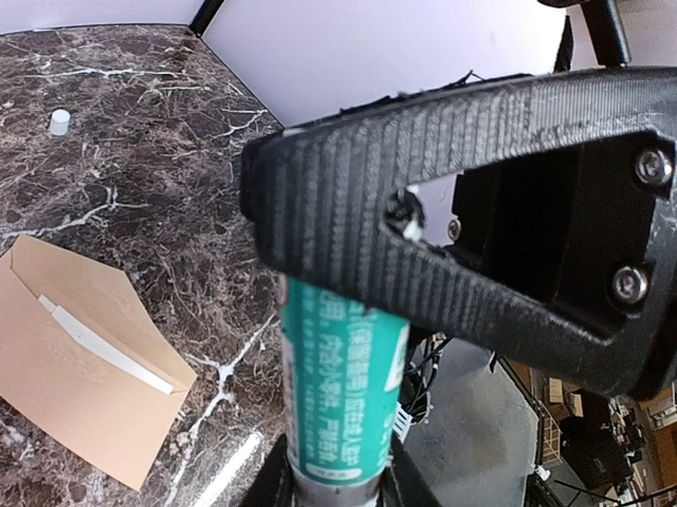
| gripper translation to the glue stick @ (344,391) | 0 centimetres to the right, 4 centimetres up and 2 centimetres back |
